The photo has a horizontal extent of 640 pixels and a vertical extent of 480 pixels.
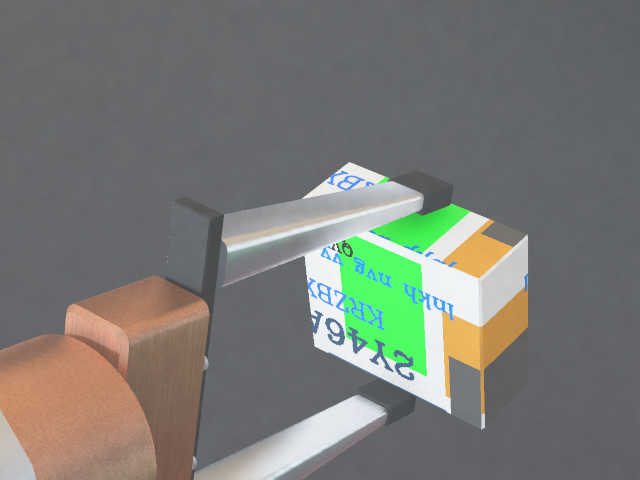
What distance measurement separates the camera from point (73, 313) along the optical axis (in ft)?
1.41

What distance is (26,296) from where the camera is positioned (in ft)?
5.45

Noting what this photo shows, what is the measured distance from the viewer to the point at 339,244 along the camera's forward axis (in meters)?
0.55

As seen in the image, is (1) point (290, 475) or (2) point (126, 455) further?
(1) point (290, 475)

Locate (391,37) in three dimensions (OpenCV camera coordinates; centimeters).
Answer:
(8.1, -23.0, 176.3)

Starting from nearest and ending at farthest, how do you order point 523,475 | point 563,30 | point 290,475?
point 290,475
point 523,475
point 563,30

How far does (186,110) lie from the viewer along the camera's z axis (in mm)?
1725

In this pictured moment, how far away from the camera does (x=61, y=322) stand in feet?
5.44

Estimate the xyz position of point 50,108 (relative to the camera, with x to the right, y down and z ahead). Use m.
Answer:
(-0.297, -0.145, 1.715)

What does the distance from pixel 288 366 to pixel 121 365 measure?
1245 millimetres

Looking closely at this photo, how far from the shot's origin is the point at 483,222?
53.1 cm

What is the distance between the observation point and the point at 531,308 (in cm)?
169.8

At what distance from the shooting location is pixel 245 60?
5.723 feet

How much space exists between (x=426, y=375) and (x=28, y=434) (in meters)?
0.20

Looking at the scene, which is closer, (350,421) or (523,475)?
(350,421)

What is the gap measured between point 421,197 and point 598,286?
1.22m

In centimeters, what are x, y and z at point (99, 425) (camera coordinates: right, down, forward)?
(-5.7, 4.8, 40.5)

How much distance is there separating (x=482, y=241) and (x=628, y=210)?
124.4 centimetres

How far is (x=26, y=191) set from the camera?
1.69 m

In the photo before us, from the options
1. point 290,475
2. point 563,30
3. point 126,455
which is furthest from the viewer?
point 563,30

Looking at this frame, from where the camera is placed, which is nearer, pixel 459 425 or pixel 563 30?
pixel 459 425

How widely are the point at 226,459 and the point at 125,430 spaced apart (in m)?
0.11

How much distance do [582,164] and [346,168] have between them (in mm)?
1214
